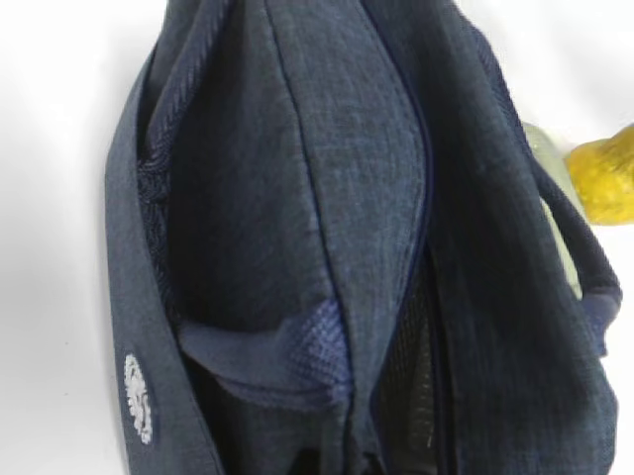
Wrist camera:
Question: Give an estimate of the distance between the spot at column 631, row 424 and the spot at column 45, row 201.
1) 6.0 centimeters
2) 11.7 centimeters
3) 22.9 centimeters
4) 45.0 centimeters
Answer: 4

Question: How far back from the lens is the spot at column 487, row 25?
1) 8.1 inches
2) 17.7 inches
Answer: 2

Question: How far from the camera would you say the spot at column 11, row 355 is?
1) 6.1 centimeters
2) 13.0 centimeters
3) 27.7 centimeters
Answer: 3

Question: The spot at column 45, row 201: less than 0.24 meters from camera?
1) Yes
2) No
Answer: 2

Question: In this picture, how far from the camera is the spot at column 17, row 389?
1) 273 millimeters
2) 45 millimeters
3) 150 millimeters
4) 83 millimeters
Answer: 1

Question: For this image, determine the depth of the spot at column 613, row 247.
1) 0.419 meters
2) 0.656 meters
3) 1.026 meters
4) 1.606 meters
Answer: 1

